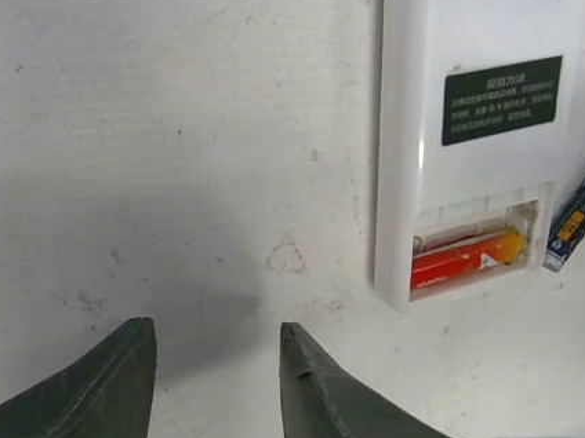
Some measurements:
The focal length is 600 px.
fingertips → the remote seen at (x=471, y=8): 96mm.
approach-axis distance from the gripper tips to the red battery seen at (x=468, y=261): 29mm.
gripper lateral delta to the red battery seen at (x=468, y=261): 72mm right.
